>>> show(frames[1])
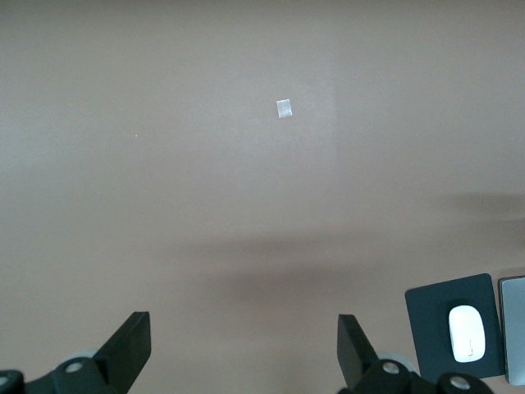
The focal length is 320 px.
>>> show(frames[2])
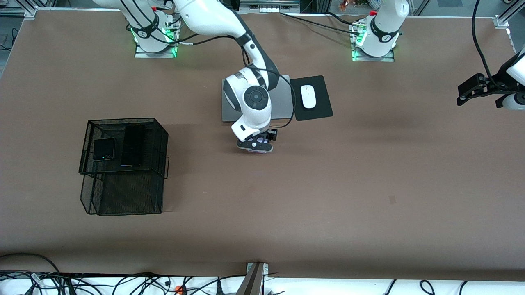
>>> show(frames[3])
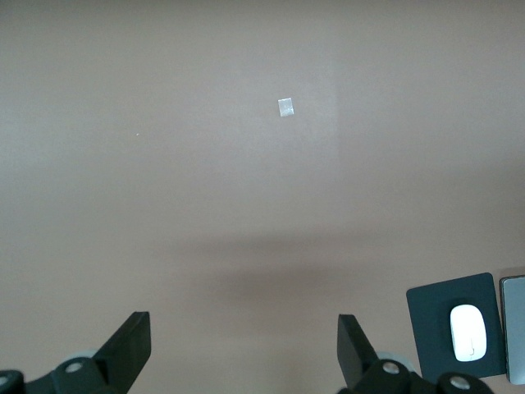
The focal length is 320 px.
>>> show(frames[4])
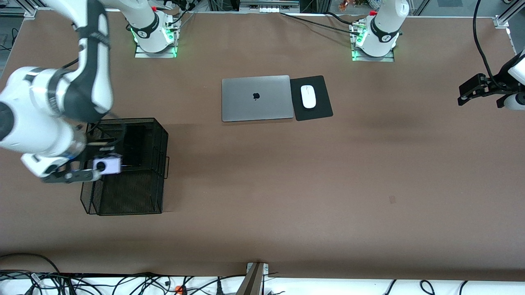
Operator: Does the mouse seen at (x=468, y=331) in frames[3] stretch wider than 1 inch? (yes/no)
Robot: yes
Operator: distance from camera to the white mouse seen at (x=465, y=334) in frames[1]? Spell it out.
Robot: twenty-three inches
